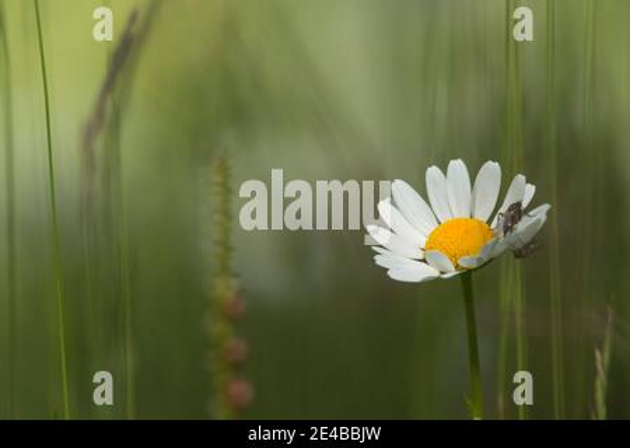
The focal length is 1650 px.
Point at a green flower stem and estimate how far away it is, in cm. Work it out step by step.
Position in the image: (472, 347)
Endpoints: (466, 272), (478, 419)
Span in the image = √((478 - 466)² + (419 - 272)²) = 147 px
True span ≈ 3.3 cm
Distance = focal length · true span / span in the image = 1650 · 3.3 / 147 = 37.0 cm
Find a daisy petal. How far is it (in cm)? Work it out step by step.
Position in the image: (486, 191)
Endpoints: (479, 219), (493, 163)
Span in the image = √((493 - 479)² + (219 - 163)²) = 58 px
True span ≈ 1.4 cm
Distance = focal length · true span / span in the image = 1650 · 1.4 / 58 = 39.8 cm
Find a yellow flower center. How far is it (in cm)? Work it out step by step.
Position in the image: (459, 238)
Endpoints: (424, 245), (492, 231)
Span in the image = √((492 - 424)² + (245 - 231)²) = 69 px
True span ≈ 1.6 cm
Distance = focal length · true span / span in the image = 1650 · 1.6 / 69 = 38.3 cm
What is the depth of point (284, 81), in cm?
47.8
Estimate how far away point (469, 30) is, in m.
0.47
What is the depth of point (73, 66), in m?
0.47
